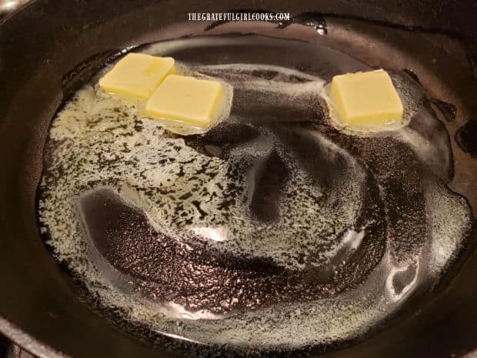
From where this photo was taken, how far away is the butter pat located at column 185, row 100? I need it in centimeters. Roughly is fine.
Close to 31 cm.
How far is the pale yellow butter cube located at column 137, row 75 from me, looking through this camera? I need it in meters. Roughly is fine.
0.32 m or so.
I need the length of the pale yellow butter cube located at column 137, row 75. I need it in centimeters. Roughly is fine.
It's 4 cm long.
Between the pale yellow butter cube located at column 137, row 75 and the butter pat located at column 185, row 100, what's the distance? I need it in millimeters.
They're about 30 mm apart.
